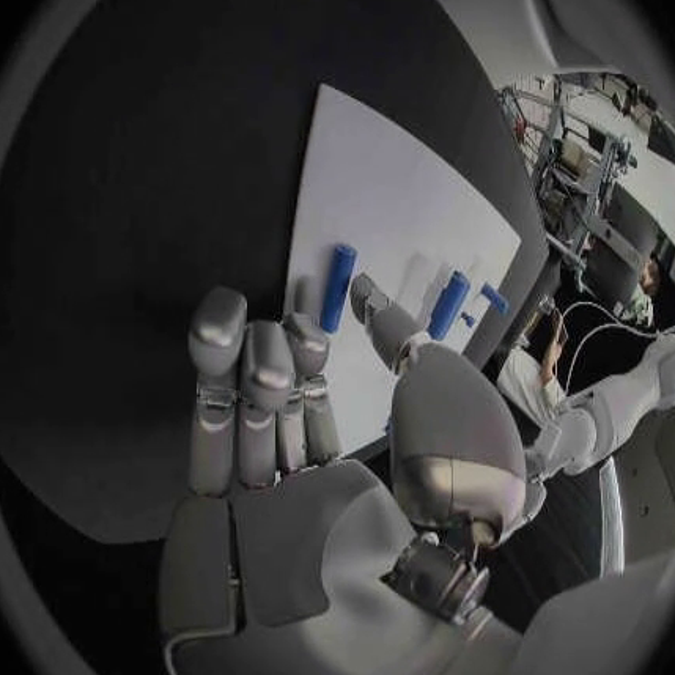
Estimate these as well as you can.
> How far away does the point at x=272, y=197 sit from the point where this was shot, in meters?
Approximately 0.098 meters.
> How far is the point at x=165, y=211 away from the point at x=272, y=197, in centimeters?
Approximately 5.5 centimeters.
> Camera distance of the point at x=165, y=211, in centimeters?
Approximately 7.4 centimeters.
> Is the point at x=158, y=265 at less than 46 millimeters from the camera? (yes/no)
No.
